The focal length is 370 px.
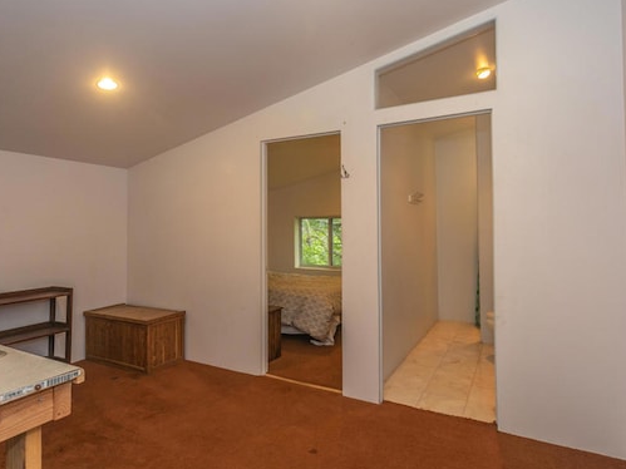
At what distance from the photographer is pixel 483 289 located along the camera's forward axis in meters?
4.58

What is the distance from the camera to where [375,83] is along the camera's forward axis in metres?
2.75

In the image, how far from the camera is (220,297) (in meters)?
3.43

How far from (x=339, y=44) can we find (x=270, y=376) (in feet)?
8.80

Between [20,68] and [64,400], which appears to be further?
[20,68]

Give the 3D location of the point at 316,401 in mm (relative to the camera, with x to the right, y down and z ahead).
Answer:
(24, 1238, 2766)

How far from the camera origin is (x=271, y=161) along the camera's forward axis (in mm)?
4971

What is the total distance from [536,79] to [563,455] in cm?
220

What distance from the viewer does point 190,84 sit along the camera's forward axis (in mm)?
2593

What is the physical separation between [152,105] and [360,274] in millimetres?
2063

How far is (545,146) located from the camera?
223 centimetres

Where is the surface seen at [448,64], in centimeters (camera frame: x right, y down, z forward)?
(103, -130, 279)

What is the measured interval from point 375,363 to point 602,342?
1369mm

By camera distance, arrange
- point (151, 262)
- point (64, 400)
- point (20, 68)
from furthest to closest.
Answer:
point (151, 262) → point (20, 68) → point (64, 400)

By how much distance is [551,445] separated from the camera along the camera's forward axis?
7.34 ft

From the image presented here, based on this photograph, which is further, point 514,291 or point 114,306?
point 114,306

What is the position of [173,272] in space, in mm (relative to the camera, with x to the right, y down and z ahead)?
(-1410, 384, 3698)

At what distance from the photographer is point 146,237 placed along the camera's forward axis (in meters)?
3.88

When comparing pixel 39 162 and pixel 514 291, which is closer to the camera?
pixel 514 291

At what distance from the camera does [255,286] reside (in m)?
3.25

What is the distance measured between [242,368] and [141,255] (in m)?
1.67

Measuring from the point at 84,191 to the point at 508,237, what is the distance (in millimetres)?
3774

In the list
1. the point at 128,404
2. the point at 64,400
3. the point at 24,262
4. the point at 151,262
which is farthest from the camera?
the point at 151,262
